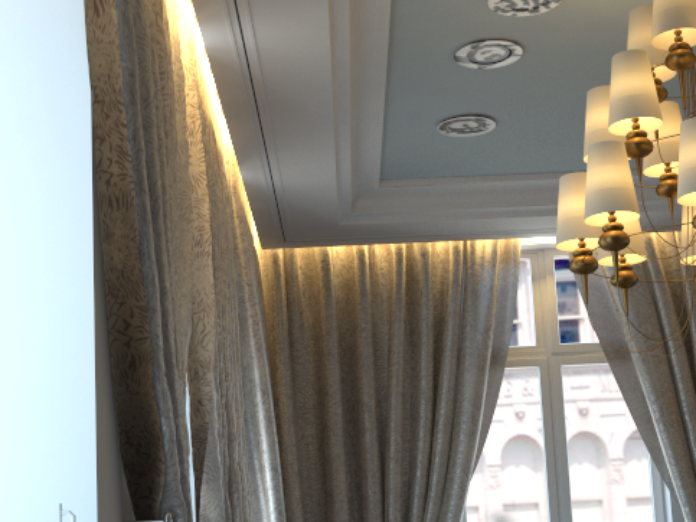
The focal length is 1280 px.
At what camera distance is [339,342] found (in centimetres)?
1127

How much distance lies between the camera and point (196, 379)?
23.4 feet

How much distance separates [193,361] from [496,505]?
36.5 ft

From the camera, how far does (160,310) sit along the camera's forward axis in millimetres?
4905

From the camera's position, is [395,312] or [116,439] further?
[395,312]

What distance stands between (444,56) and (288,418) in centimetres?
401

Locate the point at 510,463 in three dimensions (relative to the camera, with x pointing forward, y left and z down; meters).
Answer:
(17.62, -2.27, 2.82)

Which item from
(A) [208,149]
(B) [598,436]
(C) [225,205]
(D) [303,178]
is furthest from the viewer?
(B) [598,436]

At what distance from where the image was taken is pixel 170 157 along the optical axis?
560cm

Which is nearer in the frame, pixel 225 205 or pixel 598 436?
pixel 225 205

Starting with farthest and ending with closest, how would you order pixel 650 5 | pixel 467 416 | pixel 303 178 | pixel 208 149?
1. pixel 467 416
2. pixel 303 178
3. pixel 208 149
4. pixel 650 5

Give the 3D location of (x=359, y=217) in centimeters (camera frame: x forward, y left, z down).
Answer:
(1060, -10, -36)

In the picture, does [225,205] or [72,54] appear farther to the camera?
[225,205]

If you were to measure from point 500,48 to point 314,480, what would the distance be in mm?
4614

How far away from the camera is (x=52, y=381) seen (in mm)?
4571

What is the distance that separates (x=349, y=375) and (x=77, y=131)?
6.64 m

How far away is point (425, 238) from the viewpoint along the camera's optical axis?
36.5ft

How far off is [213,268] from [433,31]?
189 cm

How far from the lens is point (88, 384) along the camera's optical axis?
457 cm

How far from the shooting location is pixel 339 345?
37.0 ft

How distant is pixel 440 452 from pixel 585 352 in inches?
68.7

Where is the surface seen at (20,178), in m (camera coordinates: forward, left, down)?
(4.75, 1.20, -0.30)

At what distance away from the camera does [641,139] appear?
603 cm
